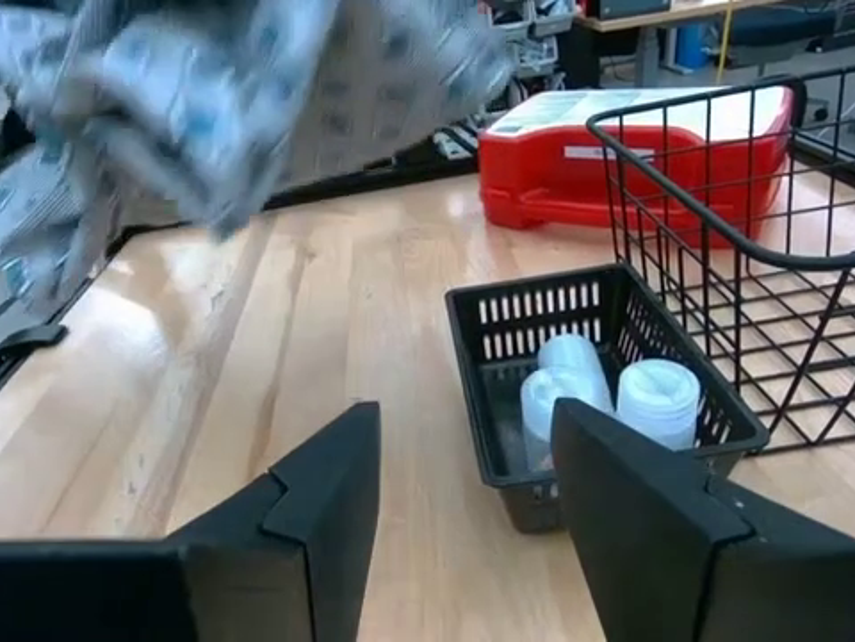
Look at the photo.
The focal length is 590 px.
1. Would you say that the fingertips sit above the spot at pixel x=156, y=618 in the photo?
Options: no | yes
yes
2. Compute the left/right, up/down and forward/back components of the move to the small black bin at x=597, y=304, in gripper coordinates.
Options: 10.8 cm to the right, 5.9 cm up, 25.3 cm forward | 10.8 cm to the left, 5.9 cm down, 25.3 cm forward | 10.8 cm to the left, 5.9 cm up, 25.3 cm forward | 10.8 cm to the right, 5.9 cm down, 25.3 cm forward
10.8 cm to the right, 5.9 cm down, 25.3 cm forward
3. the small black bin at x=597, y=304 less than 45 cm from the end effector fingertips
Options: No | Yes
Yes
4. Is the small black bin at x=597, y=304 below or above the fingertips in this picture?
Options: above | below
above
